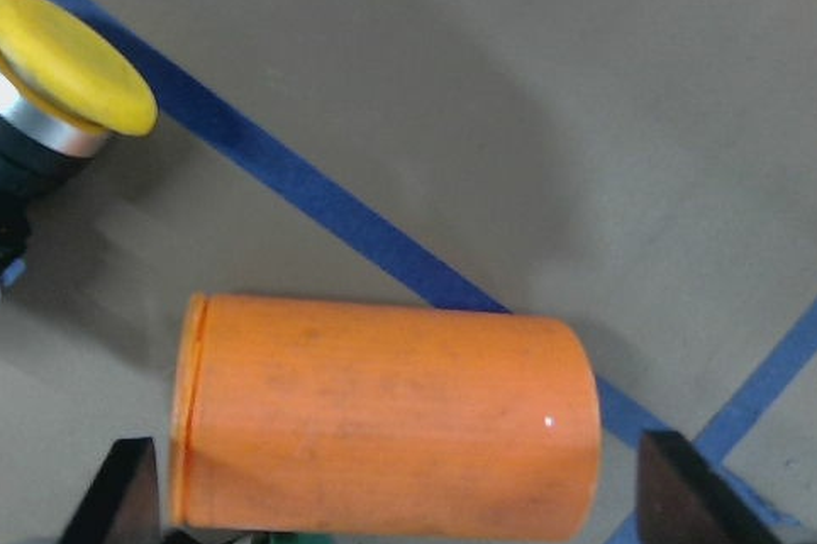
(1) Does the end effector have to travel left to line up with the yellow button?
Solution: yes
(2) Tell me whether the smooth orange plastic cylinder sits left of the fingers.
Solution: yes
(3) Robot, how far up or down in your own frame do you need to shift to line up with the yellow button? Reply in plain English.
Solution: Shift 8.0 cm up to line up.
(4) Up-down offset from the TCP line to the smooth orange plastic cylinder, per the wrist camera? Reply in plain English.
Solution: Roughly 1.3 cm up.
